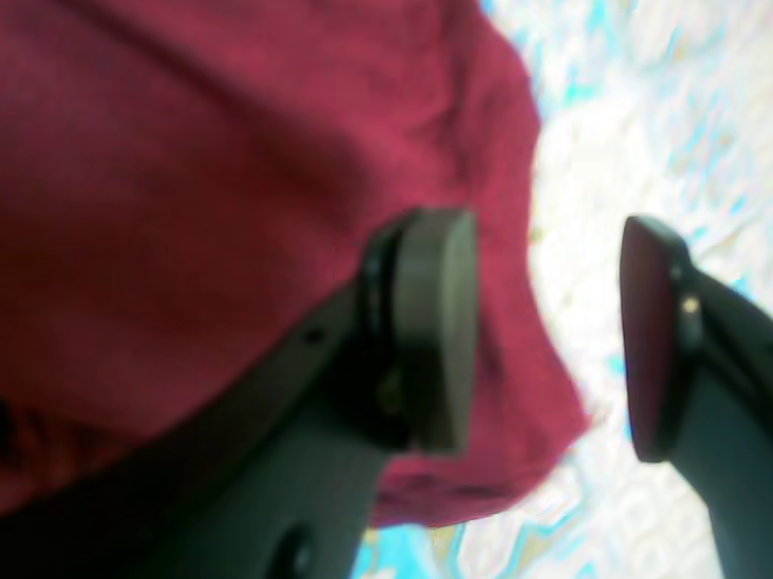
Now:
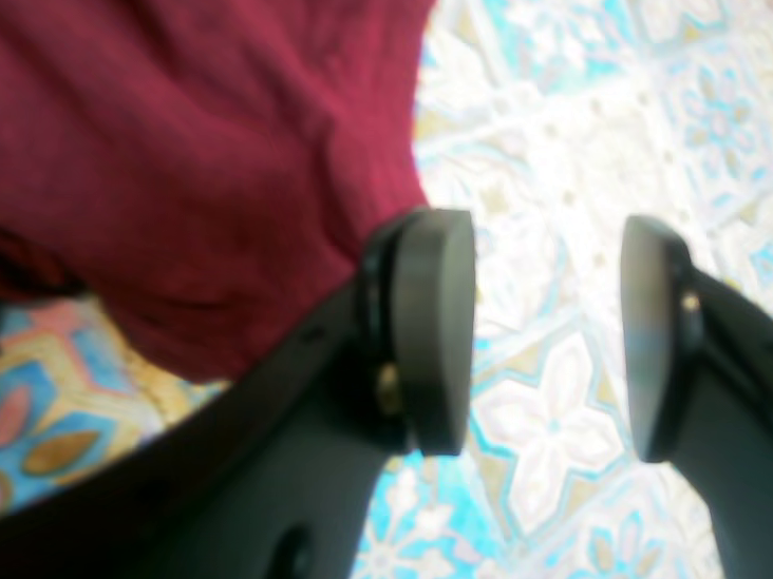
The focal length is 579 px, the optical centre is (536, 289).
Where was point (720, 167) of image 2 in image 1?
[700, 198]
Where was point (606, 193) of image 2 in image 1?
[580, 227]
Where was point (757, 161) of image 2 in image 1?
[738, 192]
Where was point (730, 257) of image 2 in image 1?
hidden
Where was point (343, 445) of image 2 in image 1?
on the gripper
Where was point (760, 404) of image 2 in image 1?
on the gripper
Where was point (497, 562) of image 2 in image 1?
out of view
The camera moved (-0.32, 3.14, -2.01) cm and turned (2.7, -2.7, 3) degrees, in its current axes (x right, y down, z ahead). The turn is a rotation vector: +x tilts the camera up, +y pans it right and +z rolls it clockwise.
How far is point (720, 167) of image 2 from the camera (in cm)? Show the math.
Match in image 1: (700, 198)
Lens distortion: small
Without the rotation = (700, 198) rotated by (-2.7, 2.7, -3) degrees = (724, 215)
Parallax in y = 215 - 167 = 48 px
Pixels from centre = 215 - 289 = -74 px
Depth = (focal length * move down - pixels from centre * move ahead) / parallax = (579 * 3.14 - (-74) * (-2.01)) / 48 = (1818.06 - 148.74) / 48 = 1669.32 / 48 = 34.8 cm
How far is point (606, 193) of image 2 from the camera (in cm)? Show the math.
Match in image 1: (580, 227)
Lens distortion: small
Without the rotation = (580, 227) rotated by (-2.7, 2.7, -3) degrees = (605, 251)
Parallax in y = 251 - 193 = 58 px
Pixels from centre = 251 - 289 = -38 px
Depth = (focal length * move down - pixels from centre * move ahead) / parallax = (579 * 3.14 - (-38) * (-2.01)) / 58 = (1818.06 - 76.38) / 58 = 1741.68 / 58 = 30.0 cm
